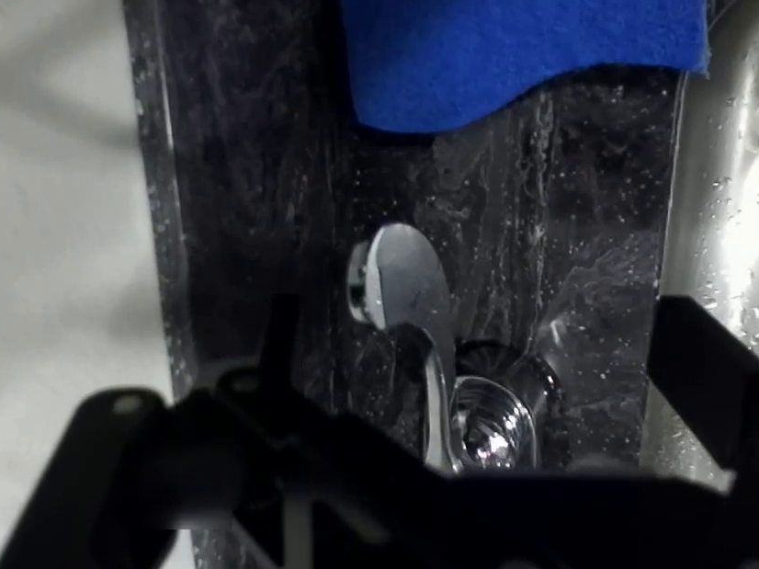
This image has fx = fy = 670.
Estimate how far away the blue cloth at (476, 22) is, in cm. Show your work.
Actual size ≈ 11.2 cm
Endpoints: (342, 22), (706, 22)
Size in pixels = 706 − 342 = 364 px
Depth = focal length × actual size / size in pixels = 670 × 11.2 / 364 = 20.6 cm
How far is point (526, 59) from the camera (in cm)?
21.3
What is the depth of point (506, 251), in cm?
25.8
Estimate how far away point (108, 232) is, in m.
0.18
